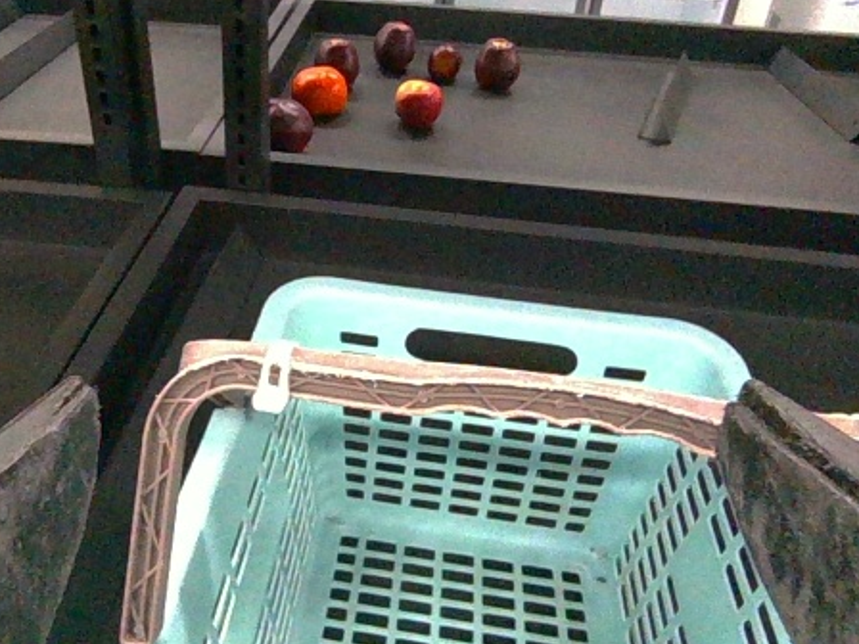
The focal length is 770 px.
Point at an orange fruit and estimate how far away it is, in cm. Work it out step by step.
Position in the image: (319, 87)
Edge pixels: (292, 92), (348, 92)
Apparent size = 348 - 292 = 56 px
Actual size ≈ 9.0 cm
Distance from the camera = focal length * actual size / apparent size = 770 * 9.0 / 56 = 123.8 cm
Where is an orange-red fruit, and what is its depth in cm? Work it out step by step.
Position in the image: (420, 98)
Edge pixels: (418, 79), (418, 129)
Apparent size = 129 - 79 = 50 px
Actual size ≈ 8.2 cm
Distance from the camera = focal length * actual size / apparent size = 770 * 8.2 / 50 = 126.3 cm
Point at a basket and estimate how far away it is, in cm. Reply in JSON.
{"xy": [361, 549], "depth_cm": 54.6}
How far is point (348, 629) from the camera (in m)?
0.50
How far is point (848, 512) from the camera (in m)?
0.08
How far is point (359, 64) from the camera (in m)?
1.51
